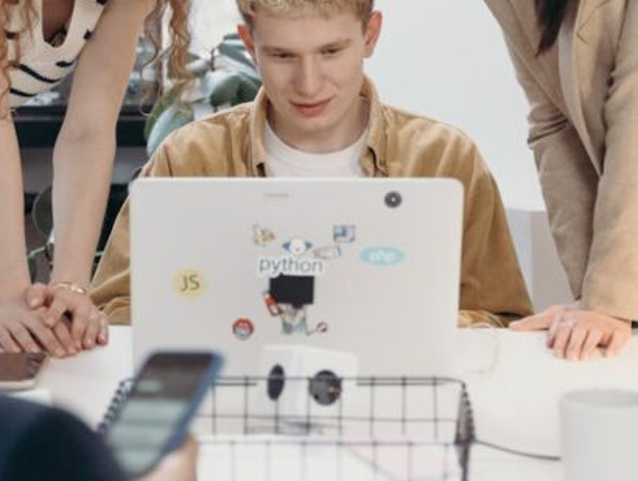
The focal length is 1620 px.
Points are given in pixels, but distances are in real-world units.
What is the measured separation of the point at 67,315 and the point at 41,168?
77.0 inches

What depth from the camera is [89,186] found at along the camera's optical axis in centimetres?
219

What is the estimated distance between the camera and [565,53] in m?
2.04

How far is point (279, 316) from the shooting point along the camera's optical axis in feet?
5.19

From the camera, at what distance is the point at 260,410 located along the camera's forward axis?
5.10ft

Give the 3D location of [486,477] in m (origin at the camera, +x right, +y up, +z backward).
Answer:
(0.15, -0.21, -1.43)

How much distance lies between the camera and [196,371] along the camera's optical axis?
3.31 ft

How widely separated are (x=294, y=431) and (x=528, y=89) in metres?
0.83

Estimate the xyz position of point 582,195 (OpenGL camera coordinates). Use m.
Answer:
(0.35, 0.06, -2.15)

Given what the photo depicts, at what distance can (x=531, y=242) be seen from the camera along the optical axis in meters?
2.94

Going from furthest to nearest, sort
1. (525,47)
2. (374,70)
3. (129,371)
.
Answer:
(374,70) → (525,47) → (129,371)

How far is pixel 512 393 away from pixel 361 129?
0.69 meters

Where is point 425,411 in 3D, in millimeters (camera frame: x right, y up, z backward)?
(102, -164, -1571)

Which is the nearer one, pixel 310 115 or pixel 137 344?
pixel 137 344

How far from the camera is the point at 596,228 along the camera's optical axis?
195cm

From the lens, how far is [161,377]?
1020 mm

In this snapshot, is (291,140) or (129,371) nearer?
(129,371)

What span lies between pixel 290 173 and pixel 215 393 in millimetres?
710

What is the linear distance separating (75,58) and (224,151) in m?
0.26

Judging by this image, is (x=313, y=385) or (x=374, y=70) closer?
(x=313, y=385)

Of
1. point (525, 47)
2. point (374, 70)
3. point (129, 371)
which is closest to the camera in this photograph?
point (129, 371)

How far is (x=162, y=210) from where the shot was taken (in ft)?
5.20

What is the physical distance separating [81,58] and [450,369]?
881 millimetres
